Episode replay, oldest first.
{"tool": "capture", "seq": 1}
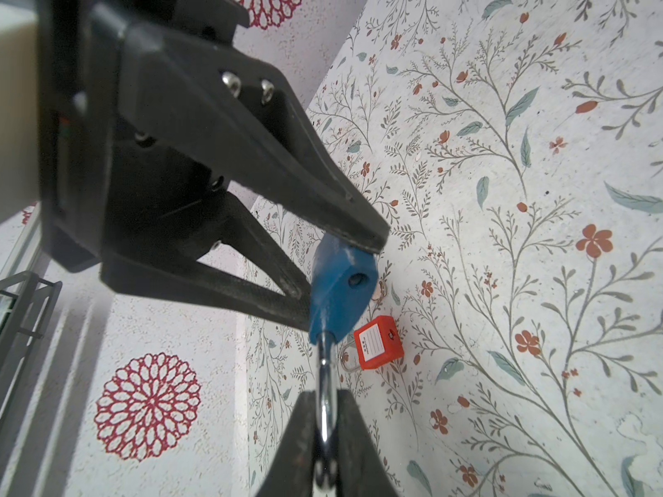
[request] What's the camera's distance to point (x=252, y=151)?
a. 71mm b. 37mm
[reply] a. 71mm
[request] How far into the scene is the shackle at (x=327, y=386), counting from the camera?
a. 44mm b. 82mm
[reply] b. 82mm
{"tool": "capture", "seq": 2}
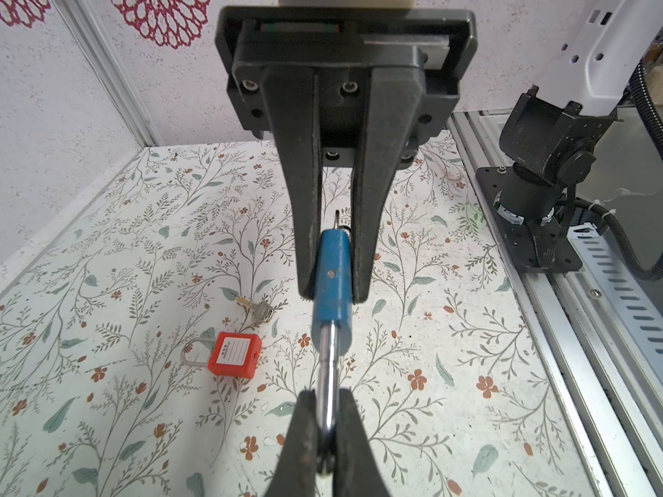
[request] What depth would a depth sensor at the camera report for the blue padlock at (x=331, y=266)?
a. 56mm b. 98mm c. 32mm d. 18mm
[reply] b. 98mm
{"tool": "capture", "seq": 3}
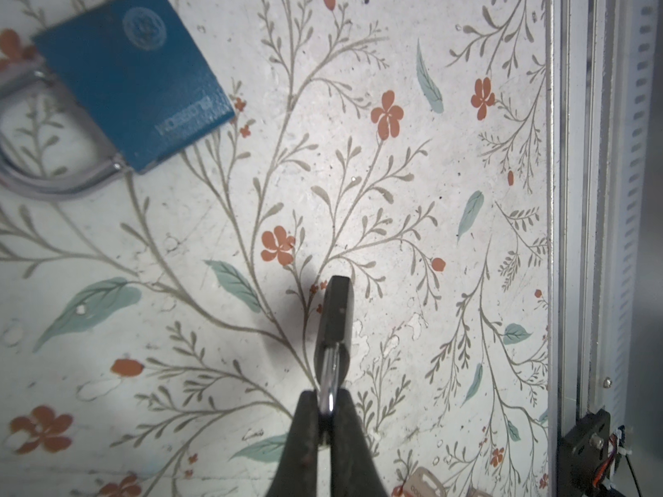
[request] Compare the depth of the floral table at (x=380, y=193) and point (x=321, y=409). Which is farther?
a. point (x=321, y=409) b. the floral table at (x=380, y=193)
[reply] b. the floral table at (x=380, y=193)
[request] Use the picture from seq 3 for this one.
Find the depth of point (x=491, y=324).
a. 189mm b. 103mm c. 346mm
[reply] a. 189mm
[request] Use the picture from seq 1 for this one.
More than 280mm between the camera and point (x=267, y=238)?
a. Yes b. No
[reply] b. No
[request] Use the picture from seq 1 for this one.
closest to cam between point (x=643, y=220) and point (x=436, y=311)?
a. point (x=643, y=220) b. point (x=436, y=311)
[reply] a. point (x=643, y=220)
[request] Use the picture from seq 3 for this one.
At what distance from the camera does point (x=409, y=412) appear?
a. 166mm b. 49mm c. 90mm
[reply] a. 166mm
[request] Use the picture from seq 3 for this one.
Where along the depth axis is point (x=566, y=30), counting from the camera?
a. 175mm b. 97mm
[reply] a. 175mm
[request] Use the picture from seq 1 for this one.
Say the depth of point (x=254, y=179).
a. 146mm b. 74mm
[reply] b. 74mm
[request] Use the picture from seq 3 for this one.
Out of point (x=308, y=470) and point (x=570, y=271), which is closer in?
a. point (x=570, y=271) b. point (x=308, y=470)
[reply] b. point (x=308, y=470)
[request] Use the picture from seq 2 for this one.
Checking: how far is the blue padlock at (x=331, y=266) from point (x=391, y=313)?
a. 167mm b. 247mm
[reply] b. 247mm
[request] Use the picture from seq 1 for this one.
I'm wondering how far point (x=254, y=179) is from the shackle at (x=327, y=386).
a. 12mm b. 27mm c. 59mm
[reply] c. 59mm
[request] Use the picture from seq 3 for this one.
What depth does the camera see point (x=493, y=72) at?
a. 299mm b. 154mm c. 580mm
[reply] b. 154mm
